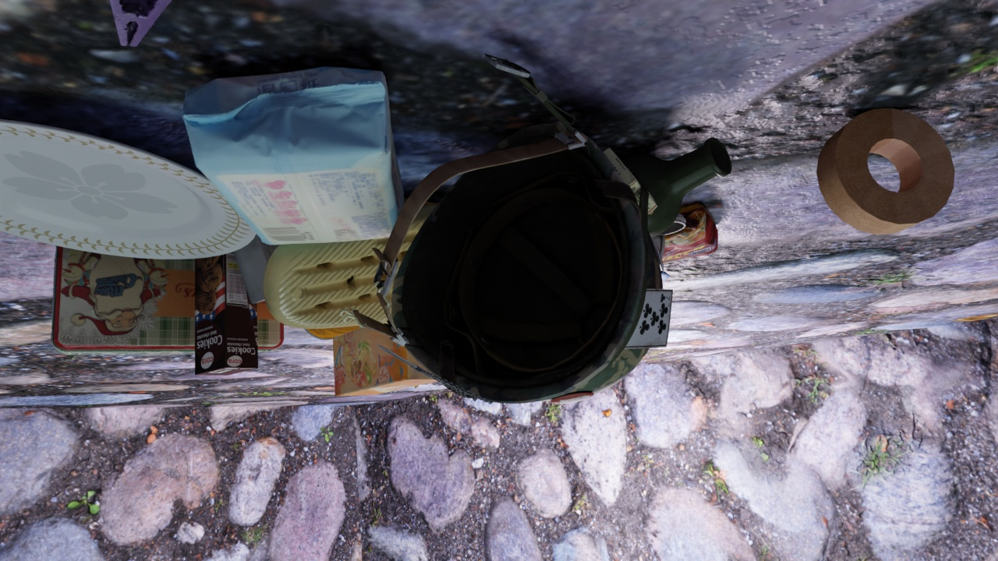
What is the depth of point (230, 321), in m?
0.64
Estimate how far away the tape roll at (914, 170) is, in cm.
55.1
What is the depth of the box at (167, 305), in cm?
70.1
